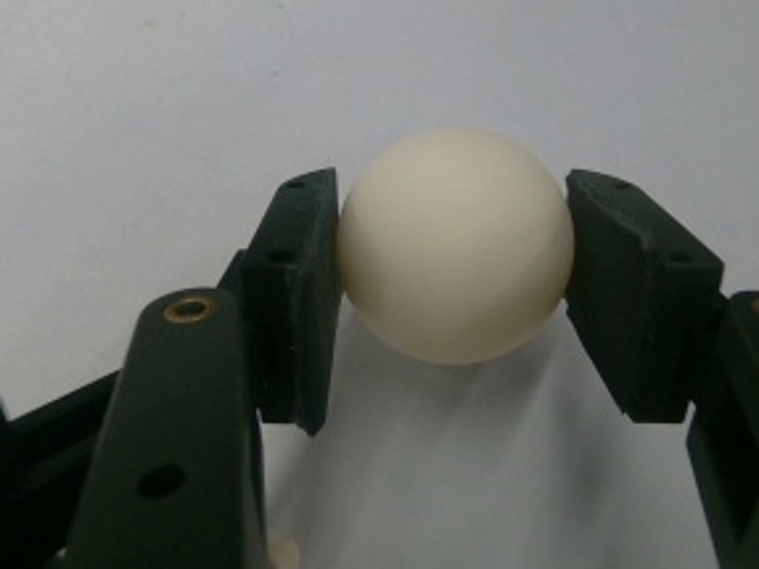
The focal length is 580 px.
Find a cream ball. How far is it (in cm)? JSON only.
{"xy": [456, 242], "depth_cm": 7.6}
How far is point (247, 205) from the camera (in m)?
0.130
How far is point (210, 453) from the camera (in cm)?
5.2
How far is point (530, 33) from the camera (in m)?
0.166
